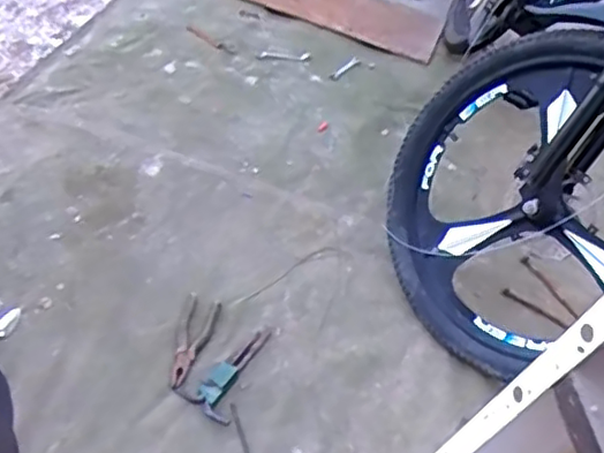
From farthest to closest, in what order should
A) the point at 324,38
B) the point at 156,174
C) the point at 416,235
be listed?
the point at 324,38, the point at 156,174, the point at 416,235

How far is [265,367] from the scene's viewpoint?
1055mm

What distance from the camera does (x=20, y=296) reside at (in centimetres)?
108.2

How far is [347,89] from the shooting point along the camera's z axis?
156.7cm

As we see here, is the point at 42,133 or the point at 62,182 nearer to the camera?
the point at 62,182

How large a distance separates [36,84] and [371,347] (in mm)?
958

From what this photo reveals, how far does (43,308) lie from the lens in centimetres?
107.7

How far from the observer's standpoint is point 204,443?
95.2 centimetres

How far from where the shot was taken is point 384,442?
1.005 meters

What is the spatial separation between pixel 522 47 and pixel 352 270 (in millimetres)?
460

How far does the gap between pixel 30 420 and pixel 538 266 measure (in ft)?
2.896

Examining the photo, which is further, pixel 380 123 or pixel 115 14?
pixel 115 14

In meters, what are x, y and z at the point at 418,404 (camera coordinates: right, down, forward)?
(0.184, 0.279, 1.056)

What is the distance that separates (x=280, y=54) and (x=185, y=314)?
73.4 centimetres

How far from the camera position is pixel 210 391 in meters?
1.000

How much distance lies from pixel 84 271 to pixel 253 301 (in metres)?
0.290

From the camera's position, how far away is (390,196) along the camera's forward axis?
120.0 cm

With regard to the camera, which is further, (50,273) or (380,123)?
(380,123)

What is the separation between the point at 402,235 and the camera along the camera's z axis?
3.910ft

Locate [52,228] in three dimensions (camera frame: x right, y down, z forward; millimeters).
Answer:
(-436, 4, 1183)

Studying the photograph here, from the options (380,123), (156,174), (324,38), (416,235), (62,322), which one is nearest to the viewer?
(62,322)

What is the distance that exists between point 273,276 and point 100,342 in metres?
0.310

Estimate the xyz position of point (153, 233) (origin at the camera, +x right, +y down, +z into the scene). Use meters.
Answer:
(-0.263, 0.012, 1.199)
